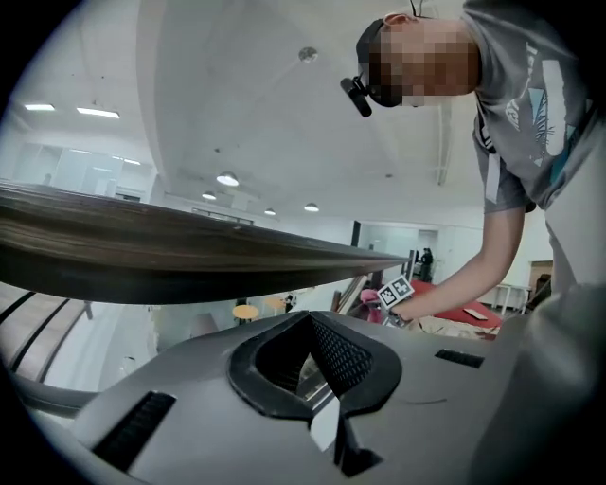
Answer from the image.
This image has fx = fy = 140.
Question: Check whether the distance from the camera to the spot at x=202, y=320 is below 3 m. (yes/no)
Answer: no

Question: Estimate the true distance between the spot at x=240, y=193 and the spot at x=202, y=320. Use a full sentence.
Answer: Between the spot at x=240, y=193 and the spot at x=202, y=320, the distance is 5.46 m.

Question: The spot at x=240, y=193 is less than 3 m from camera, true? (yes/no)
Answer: no

